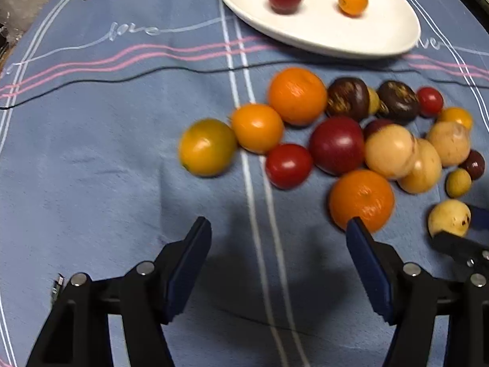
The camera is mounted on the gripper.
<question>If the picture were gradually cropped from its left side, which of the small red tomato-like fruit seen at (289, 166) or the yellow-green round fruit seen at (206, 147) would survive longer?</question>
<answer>the small red tomato-like fruit</answer>
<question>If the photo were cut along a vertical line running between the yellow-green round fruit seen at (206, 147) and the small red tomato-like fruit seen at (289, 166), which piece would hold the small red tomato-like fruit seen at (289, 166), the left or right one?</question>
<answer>right</answer>
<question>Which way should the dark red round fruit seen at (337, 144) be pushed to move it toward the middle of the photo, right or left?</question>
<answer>left</answer>
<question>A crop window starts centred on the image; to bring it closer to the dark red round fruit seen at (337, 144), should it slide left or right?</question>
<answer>right</answer>
